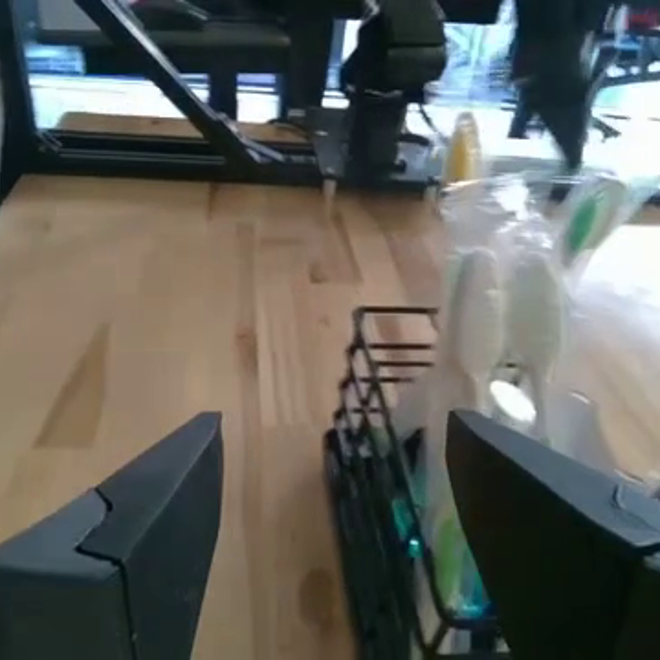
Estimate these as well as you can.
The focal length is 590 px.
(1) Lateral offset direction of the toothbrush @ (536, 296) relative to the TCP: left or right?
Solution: right
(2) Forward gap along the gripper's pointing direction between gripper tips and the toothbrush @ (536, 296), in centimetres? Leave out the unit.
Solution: 5.0
